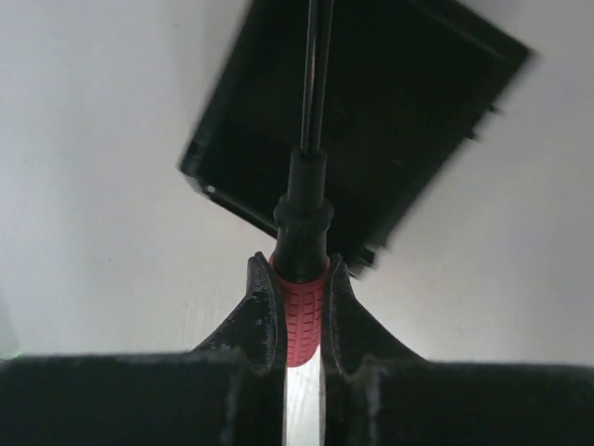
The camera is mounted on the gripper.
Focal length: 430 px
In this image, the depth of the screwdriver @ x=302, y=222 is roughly 12 cm.
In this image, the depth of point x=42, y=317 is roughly 46 cm.
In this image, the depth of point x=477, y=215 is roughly 29 cm.
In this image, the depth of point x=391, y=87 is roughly 20 cm.
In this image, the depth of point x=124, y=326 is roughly 43 cm.
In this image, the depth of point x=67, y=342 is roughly 47 cm.
